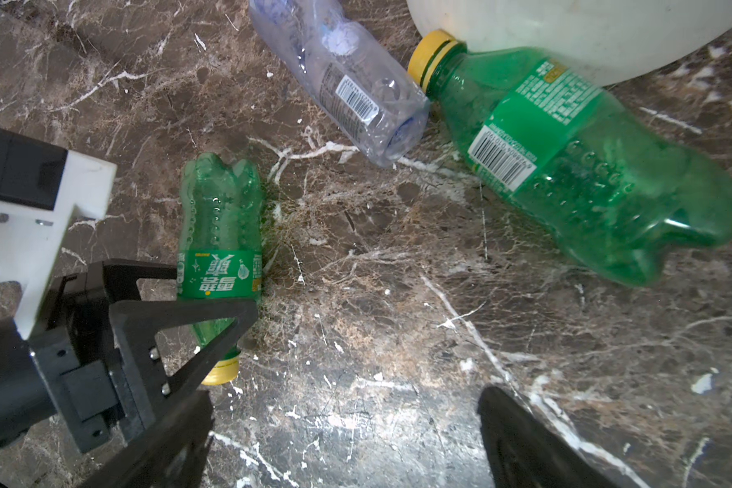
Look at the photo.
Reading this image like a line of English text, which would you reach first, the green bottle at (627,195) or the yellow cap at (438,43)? the yellow cap
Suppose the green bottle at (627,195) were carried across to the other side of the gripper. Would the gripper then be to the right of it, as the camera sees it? yes
